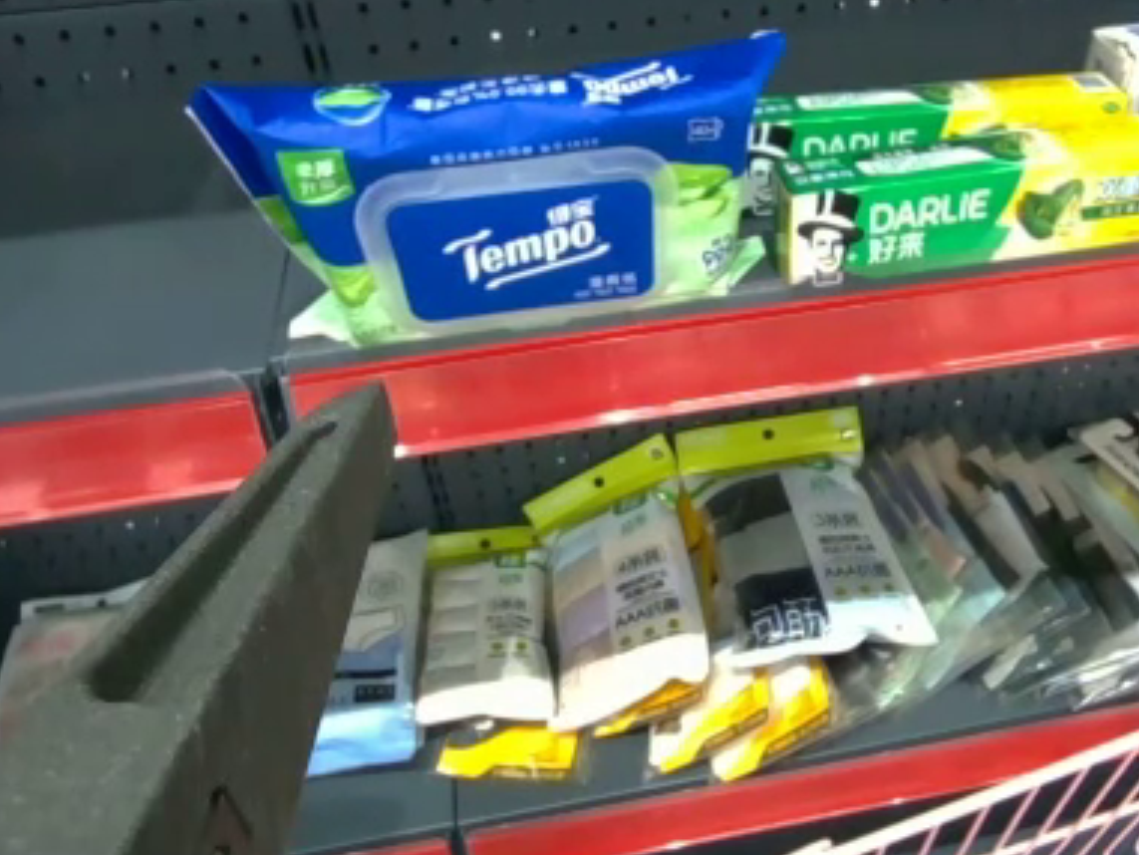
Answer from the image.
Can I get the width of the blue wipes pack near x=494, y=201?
roughly 100 mm

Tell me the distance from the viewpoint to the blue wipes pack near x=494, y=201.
Around 363 mm.

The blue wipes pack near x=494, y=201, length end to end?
About 182 mm, I think.

